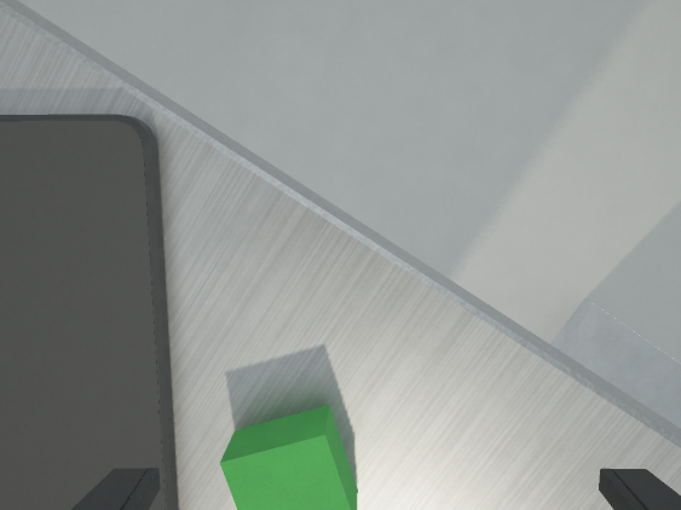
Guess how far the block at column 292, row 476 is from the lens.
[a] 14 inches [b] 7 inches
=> [b]
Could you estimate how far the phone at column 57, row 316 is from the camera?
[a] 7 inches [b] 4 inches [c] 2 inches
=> [a]
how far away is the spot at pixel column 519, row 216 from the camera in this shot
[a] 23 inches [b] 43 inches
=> [b]
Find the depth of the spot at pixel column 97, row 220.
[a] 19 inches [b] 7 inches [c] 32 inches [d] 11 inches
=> [b]
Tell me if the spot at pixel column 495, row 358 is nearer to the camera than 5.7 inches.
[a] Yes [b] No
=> [b]
